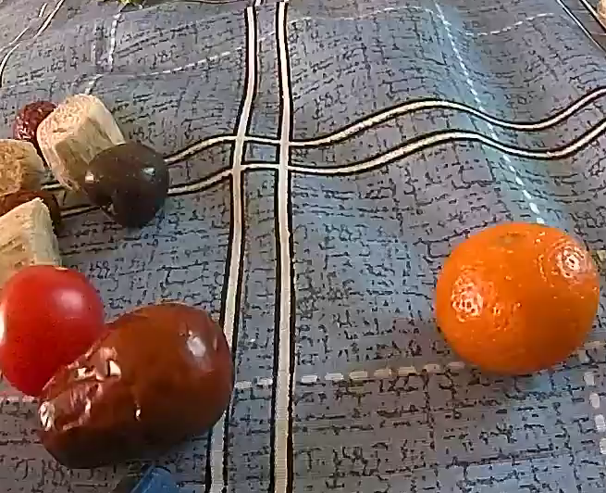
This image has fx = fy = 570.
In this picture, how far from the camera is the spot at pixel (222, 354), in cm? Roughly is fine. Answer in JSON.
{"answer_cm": 12}
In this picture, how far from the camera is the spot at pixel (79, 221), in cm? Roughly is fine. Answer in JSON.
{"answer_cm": 18}
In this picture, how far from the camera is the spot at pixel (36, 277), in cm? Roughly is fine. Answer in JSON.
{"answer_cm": 13}
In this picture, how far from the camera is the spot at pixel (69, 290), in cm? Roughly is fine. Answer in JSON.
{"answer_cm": 13}
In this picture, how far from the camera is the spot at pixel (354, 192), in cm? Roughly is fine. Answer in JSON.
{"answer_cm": 17}
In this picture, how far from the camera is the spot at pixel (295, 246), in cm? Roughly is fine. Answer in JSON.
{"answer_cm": 15}
